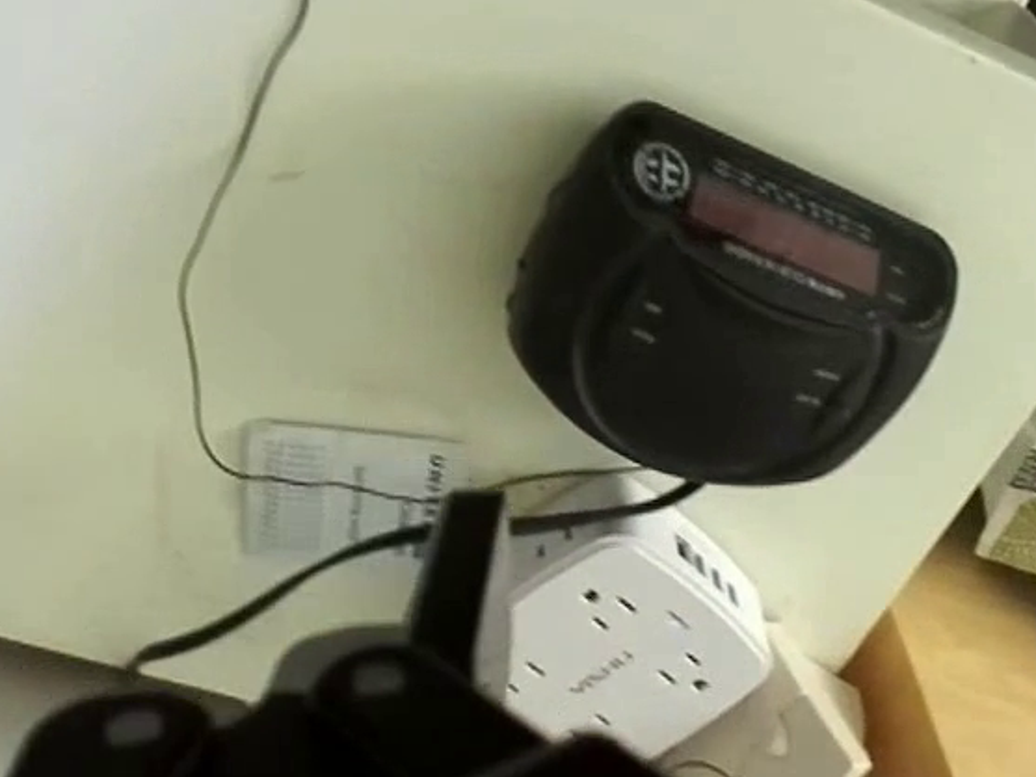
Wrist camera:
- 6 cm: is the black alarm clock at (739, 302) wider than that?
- Yes.
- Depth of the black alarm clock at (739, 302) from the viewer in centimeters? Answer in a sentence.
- The distance between the camera and the black alarm clock at (739, 302) comes out to 41.3 cm.
